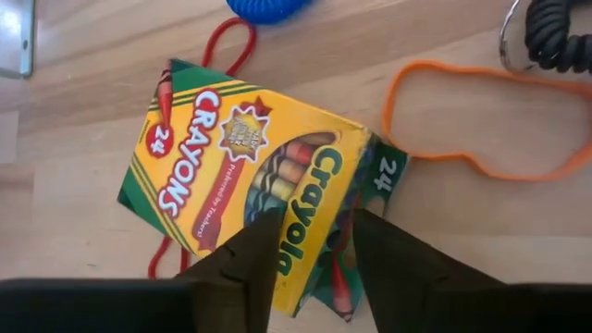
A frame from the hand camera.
1. Would you say the yellow-and-green crayon box near (232, 157) is left or right of the gripper?
Left
2. how far ahead along the gripper direction is the yellow-and-green crayon box near (232, 157)
Around 1.3 cm
3. In the wrist camera's image, what's the vertical gap between the yellow-and-green crayon box near (232, 157) and the gripper's pointing direction?
1.9 cm up
